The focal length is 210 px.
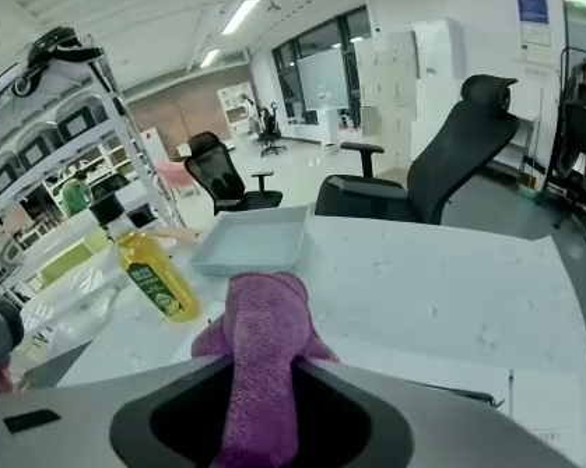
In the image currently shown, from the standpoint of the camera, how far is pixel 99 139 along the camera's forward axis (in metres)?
1.058

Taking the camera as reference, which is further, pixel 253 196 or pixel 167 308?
pixel 253 196

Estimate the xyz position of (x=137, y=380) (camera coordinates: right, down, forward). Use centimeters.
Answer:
(-5.4, 5.1, 5.2)

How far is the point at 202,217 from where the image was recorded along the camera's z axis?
9.931 ft

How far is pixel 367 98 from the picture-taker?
2.716m

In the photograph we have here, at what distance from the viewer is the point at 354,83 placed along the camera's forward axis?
3.482 metres

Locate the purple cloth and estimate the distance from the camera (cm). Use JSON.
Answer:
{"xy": [258, 345], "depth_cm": 8.5}

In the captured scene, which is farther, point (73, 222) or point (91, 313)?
point (91, 313)

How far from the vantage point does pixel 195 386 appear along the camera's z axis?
5.8 cm

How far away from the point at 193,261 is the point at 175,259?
0.103 meters

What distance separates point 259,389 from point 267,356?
0.56 inches

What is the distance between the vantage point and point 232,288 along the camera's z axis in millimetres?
109

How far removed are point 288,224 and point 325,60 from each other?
189.38 inches

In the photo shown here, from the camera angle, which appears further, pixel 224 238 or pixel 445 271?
pixel 224 238

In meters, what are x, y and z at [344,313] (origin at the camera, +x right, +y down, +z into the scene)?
(0.065, 0.097, 0.249)

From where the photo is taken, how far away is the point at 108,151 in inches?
166.39

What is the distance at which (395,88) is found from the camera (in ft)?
7.556

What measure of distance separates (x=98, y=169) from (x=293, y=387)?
685.2 cm
